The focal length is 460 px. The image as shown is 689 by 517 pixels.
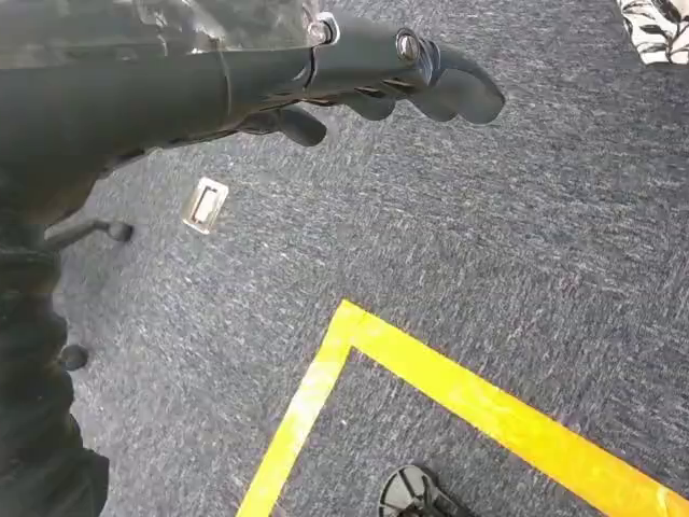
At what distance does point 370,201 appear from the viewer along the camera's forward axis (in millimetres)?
762

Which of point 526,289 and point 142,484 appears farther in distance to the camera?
point 142,484

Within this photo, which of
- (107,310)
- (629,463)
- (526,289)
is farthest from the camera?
(107,310)

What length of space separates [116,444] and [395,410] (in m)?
0.726

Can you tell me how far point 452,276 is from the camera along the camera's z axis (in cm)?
64.1

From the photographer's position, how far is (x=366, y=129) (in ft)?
2.643

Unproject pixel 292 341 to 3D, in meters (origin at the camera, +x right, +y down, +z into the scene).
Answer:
(-0.087, 0.142, 0.800)

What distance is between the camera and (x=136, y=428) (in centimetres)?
102.3

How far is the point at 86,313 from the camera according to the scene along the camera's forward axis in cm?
128.6

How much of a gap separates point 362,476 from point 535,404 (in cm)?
27.3

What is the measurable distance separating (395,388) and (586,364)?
0.854 ft

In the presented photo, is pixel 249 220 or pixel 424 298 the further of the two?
pixel 249 220

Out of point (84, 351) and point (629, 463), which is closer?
point (629, 463)

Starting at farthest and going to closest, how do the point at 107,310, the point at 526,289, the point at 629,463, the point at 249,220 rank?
the point at 107,310 > the point at 249,220 > the point at 526,289 > the point at 629,463

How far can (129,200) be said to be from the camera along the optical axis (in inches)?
50.65

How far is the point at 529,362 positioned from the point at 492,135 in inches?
12.81

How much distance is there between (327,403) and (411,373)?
157 millimetres

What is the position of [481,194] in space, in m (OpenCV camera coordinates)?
(0.196, -0.091, 0.642)

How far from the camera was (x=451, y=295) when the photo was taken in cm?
63.5

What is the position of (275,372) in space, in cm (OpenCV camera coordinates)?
(-11.8, 19.6, 81.0)

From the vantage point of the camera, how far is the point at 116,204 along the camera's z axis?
132.7 centimetres

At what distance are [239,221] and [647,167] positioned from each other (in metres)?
0.730

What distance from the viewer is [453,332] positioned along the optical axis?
24.44 inches
